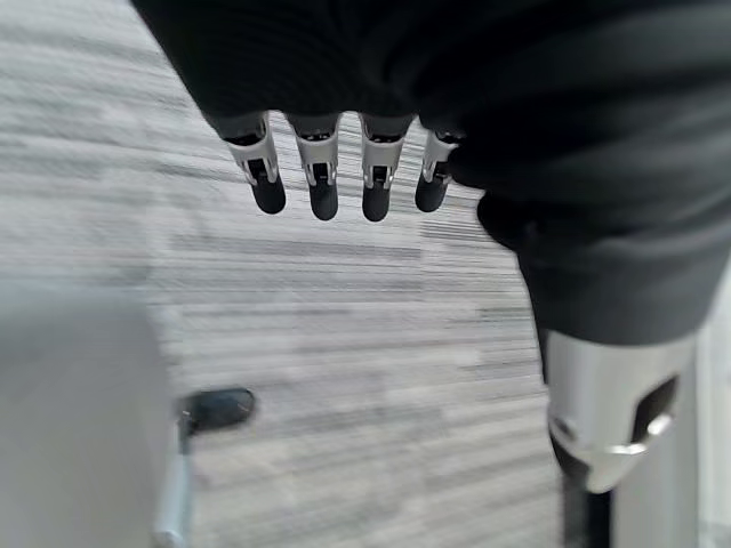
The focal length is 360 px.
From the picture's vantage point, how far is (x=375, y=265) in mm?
708

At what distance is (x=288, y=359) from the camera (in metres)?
0.63

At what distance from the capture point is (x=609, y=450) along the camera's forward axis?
0.257ft

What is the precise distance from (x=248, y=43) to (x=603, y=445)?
0.11 metres

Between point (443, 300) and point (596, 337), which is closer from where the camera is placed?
point (596, 337)

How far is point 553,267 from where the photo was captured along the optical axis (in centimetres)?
6.2

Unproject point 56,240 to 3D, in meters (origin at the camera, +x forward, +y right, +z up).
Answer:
(0.513, -0.455, 0.079)

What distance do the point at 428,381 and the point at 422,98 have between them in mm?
719

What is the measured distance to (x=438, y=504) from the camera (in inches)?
28.77

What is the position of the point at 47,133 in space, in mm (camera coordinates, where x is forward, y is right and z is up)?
(516, -474, 236)

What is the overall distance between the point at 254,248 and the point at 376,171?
0.50 metres

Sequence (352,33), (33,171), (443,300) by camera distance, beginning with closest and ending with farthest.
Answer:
(352,33), (33,171), (443,300)

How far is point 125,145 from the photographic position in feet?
1.81

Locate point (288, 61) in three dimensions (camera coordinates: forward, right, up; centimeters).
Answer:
(6.6, -1.6, 4.3)

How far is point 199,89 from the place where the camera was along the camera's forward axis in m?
0.08

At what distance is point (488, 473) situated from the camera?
2.568ft

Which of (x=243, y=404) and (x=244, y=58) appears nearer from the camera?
(x=244, y=58)

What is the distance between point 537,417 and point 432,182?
0.85 m

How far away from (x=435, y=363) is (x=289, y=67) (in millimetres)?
721

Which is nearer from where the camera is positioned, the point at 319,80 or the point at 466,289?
the point at 319,80

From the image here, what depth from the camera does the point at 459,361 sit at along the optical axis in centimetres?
77.3

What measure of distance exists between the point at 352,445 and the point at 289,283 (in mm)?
322

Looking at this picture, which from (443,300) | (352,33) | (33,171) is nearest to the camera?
(352,33)
